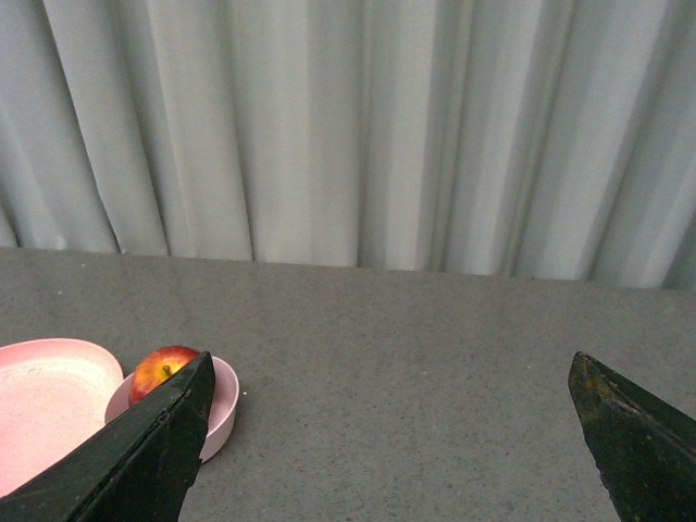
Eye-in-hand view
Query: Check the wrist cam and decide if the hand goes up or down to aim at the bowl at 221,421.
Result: down
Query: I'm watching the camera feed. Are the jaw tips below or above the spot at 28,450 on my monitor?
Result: above
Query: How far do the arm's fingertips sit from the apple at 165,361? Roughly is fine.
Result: 331 mm
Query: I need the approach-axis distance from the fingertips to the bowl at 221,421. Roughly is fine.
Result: 186 mm
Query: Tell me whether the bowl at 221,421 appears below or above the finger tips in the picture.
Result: below
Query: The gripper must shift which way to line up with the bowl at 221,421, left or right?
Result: left
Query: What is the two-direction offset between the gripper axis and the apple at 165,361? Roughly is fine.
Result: left 169 mm and down 192 mm
